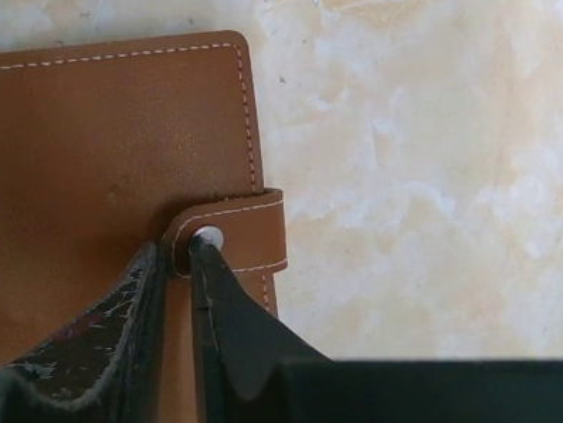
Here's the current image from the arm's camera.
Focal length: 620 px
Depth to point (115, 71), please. 14.2 cm
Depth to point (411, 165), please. 19.9 cm
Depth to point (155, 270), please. 13.3 cm
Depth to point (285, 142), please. 18.0 cm
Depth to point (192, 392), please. 16.6 cm
